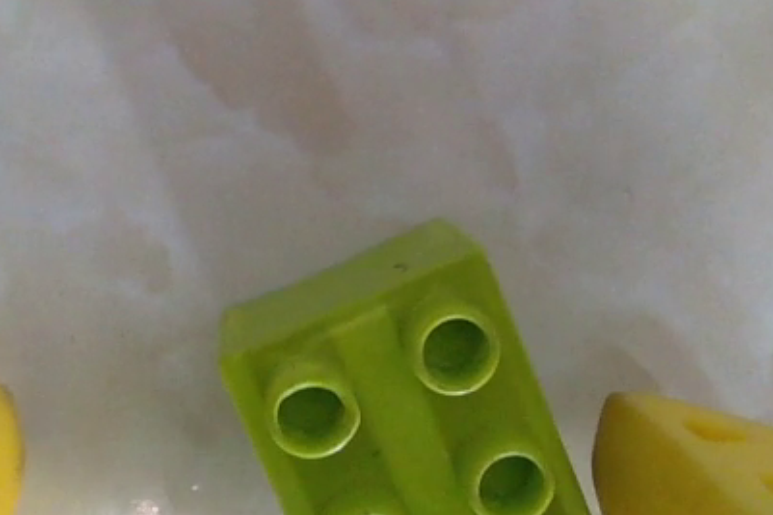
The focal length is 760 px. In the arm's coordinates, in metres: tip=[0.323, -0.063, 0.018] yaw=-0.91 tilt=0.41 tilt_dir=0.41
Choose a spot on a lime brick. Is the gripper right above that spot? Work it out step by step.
Lime brick: pixel (423, 454)
Going straight down, the gripper lands at: (307, 427)
Offset right in the picture ≈ 0.011 m
Offset up in the picture ≈ 0.003 m
Picture right, in the arm's axes = (cos(yaw), sin(yaw)) = (cos(-0.91), sin(-0.91)) = (0.614, -0.790)
Picture up, in the arm's axes = (-sin(yaw), cos(yaw)) = (0.790, 0.614)
Move = offset right · picture right + offset up · picture up = 0.011 · (0.614, -0.790) + 0.003 · (0.790, 0.614) = (0.009, -0.007) m
Target = tip + move = (0.323, -0.063) + (0.009, -0.007) = (0.332, -0.070) m
Length of the move = √(0.009² + (-0.007)²) = 0.011 m
Lined up (within 0.02 m)? 0.011 < 0.02, so yes
